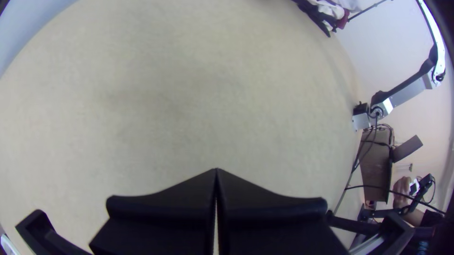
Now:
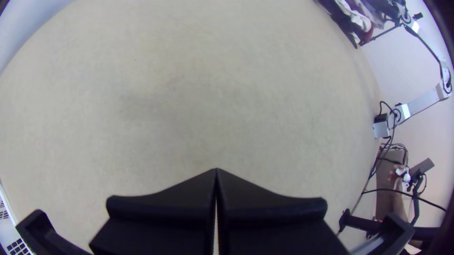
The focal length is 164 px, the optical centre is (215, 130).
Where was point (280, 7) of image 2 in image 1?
[237, 9]
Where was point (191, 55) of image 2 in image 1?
[135, 98]
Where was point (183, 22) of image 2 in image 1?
[124, 57]
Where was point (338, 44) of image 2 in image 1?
[308, 38]
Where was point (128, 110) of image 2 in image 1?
[89, 168]
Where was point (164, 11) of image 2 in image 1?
[105, 47]
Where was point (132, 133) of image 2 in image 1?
[98, 189]
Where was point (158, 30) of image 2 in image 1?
[100, 73]
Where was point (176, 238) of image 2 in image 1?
on the gripper
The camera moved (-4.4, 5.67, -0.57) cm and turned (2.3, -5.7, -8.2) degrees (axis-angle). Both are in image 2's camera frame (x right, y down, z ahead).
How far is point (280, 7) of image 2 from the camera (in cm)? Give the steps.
Same point in image 1: (237, 9)
Lens distortion: too large to triangulate
Depth by eye ≈ 28.1 cm
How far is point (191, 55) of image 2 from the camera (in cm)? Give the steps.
Same point in image 1: (135, 98)
Lens distortion: too large to triangulate
Depth by eye ≈ 20.6 cm
